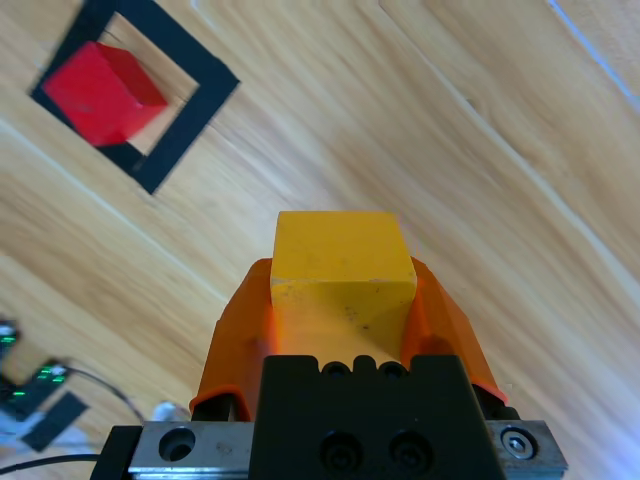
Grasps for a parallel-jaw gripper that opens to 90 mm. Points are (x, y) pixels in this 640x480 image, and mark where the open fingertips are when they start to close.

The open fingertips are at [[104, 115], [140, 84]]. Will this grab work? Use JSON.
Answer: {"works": false, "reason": "too_narrow"}

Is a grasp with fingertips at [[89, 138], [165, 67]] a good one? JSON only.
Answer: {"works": true}

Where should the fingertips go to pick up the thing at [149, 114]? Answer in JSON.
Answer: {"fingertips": [[76, 135], [172, 61]]}

